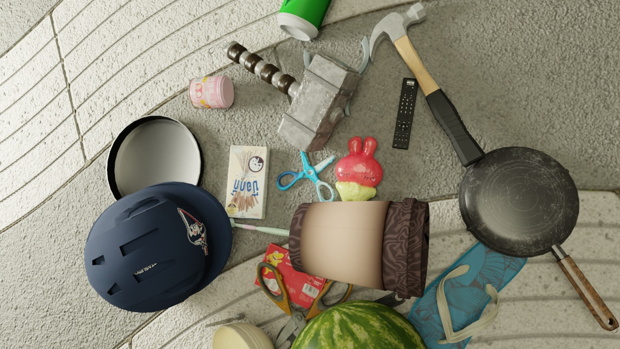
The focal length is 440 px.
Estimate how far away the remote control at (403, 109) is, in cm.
86.6
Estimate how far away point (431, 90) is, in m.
0.815
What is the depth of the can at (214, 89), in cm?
93.1
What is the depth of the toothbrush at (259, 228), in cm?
90.8
